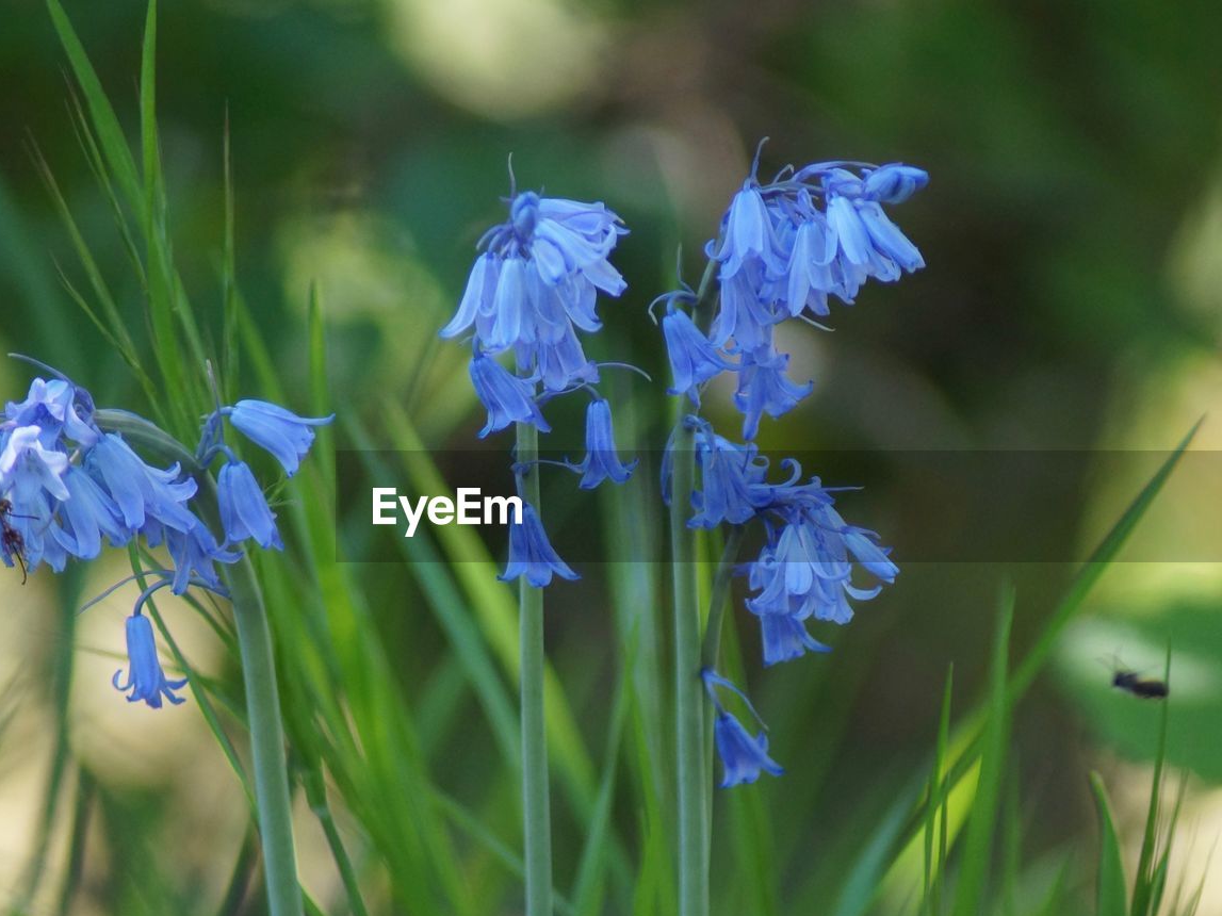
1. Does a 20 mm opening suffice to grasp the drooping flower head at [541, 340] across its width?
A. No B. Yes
A
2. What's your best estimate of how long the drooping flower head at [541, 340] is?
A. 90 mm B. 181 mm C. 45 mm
A
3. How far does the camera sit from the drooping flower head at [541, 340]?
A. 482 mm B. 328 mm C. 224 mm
A
